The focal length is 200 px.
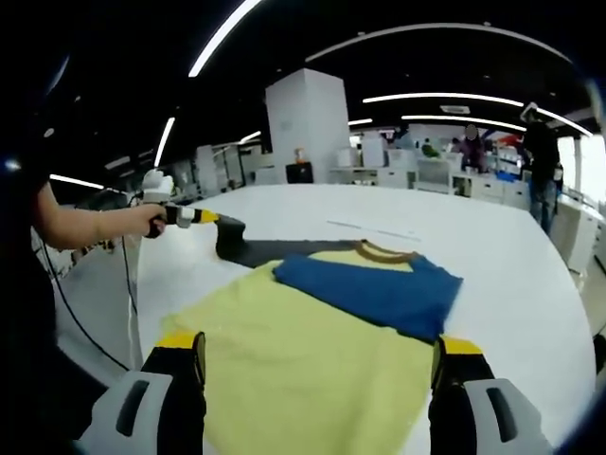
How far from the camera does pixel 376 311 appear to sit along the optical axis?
0.247m

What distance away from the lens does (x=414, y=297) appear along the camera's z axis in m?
0.256

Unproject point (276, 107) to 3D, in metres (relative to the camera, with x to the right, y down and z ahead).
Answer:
(-0.644, -2.324, 2.816)

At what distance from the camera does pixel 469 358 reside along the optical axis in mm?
63

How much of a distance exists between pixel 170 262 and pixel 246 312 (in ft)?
1.230

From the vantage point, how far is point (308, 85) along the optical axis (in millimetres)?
2365

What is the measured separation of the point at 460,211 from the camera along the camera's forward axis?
57.8 cm

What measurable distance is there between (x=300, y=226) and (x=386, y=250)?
0.288 m

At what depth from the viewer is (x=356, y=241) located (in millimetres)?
451

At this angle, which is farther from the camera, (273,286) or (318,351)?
(273,286)

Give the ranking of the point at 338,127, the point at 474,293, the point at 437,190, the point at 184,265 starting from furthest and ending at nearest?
the point at 338,127, the point at 437,190, the point at 184,265, the point at 474,293

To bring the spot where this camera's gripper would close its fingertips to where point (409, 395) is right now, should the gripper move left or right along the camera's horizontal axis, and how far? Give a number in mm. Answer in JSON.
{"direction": "right", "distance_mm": 78}

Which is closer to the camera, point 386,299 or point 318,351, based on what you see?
point 318,351

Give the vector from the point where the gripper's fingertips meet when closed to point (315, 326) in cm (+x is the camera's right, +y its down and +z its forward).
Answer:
(-1.0, 5.1, 11.6)

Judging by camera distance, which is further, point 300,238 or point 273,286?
point 300,238

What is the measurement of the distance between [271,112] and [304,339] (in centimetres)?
371.1

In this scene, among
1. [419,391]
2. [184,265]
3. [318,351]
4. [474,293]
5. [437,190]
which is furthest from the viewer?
[437,190]

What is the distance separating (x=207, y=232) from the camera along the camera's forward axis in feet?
2.219

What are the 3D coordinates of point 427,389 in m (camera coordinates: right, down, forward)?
(0.110, 0.141, 0.135)

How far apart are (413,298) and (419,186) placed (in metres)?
2.187

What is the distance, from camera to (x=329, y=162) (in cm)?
301.7

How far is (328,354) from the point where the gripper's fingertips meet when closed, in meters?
0.101

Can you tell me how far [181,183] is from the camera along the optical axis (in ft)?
15.368

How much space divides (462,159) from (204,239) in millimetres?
2704

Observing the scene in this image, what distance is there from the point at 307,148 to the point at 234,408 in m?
3.100

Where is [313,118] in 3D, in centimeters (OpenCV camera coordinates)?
(-1.3, -188.8, 259.5)

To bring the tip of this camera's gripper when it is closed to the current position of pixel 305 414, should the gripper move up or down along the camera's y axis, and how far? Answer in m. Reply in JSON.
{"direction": "down", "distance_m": 0.102}
